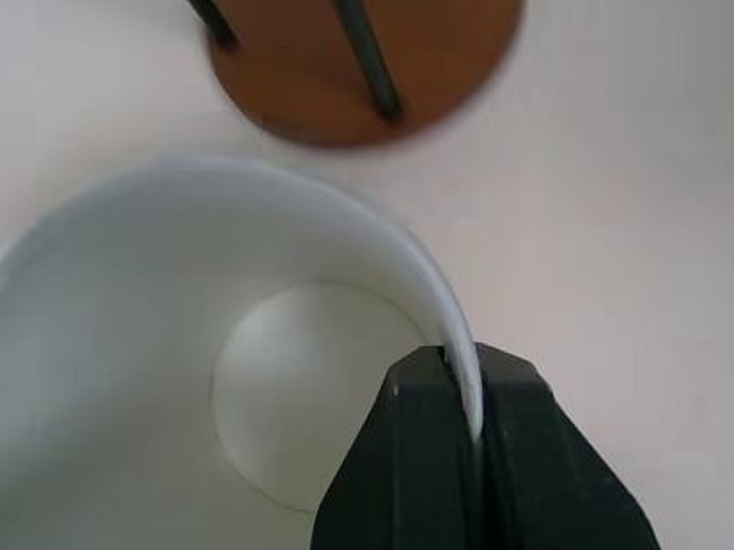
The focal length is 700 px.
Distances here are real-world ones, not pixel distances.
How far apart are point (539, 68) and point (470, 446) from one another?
0.168 meters

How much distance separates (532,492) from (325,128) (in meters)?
0.170

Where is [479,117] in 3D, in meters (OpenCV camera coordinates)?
(0.034, -0.047, 0.214)

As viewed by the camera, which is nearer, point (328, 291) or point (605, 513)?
point (605, 513)

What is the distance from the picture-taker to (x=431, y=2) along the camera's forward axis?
8.56 inches

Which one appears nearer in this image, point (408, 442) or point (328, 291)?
point (408, 442)

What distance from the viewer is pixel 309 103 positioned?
0.220m

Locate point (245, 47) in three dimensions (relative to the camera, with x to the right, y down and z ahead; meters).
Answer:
(-0.039, -0.074, 0.231)

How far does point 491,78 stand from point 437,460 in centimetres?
16.7

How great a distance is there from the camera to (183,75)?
238 millimetres

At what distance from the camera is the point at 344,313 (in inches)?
5.62

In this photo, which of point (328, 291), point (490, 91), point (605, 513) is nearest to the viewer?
point (605, 513)

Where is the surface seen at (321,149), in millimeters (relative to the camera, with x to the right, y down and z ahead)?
(-14, -39, 223)

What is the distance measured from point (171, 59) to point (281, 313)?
0.440 ft

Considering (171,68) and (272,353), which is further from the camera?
(171,68)

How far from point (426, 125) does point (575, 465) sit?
6.27 inches

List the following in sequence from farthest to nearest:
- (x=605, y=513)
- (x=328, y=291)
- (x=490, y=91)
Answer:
(x=490, y=91), (x=328, y=291), (x=605, y=513)

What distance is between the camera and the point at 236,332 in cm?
14.6

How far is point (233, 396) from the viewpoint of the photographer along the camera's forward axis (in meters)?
0.146

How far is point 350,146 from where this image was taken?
220 mm

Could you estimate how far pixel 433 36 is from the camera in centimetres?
21.5

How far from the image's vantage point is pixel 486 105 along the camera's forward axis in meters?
0.214
